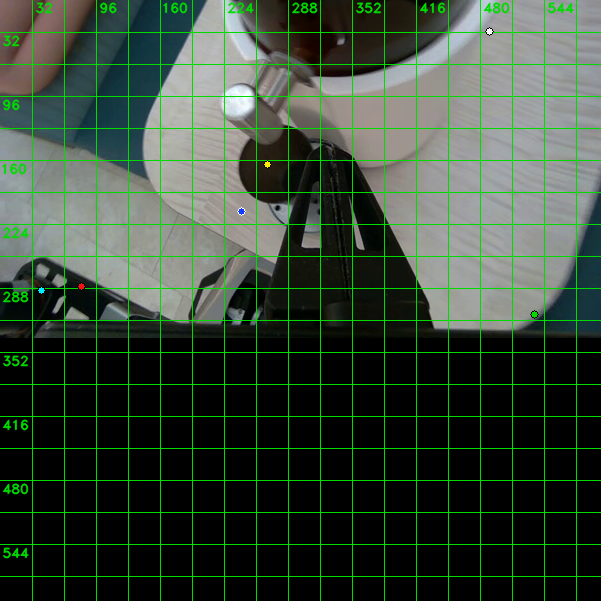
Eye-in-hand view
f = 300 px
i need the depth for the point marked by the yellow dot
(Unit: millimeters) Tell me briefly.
The camera is 281 millimeters from the point marked by the yellow dot.
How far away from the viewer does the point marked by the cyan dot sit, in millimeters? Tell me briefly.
Around 555 millimeters.
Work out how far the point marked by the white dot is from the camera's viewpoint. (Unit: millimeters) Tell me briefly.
I'd say 408 millimeters.
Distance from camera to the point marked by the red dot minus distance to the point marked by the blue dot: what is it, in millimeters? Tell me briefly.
Approximately 104 millimeters.
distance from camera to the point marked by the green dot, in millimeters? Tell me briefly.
It's 340 millimeters away.
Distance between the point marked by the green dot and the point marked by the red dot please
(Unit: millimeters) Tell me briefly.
Looks like 711 millimeters.
